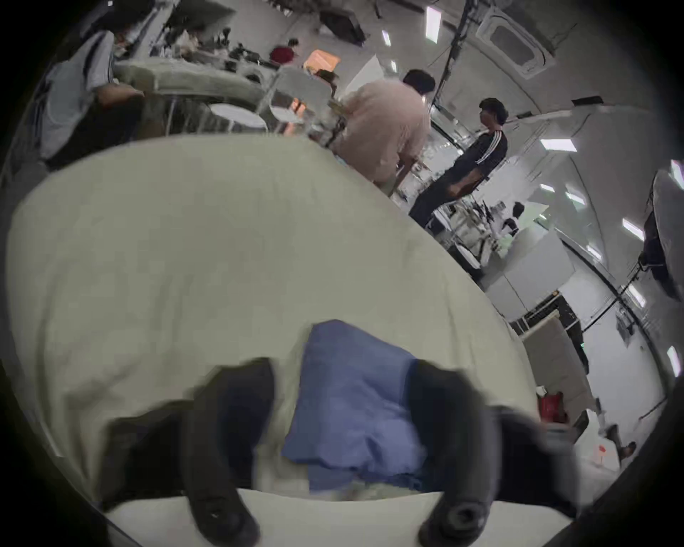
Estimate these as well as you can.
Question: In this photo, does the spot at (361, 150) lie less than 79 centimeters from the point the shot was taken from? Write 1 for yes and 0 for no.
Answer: 0

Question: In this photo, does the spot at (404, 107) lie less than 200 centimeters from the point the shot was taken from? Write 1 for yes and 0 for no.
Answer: 1

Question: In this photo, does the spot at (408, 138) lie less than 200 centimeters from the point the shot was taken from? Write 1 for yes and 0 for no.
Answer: 1

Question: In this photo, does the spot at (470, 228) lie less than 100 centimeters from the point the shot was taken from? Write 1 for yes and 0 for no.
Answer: 0

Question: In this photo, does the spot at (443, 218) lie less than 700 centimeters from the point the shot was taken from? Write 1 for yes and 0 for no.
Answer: 1

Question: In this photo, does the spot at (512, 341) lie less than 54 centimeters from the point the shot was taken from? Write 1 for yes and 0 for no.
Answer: 0

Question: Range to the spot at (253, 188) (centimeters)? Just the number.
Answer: 34.4

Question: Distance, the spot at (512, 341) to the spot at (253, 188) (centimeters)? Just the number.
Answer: 140.1

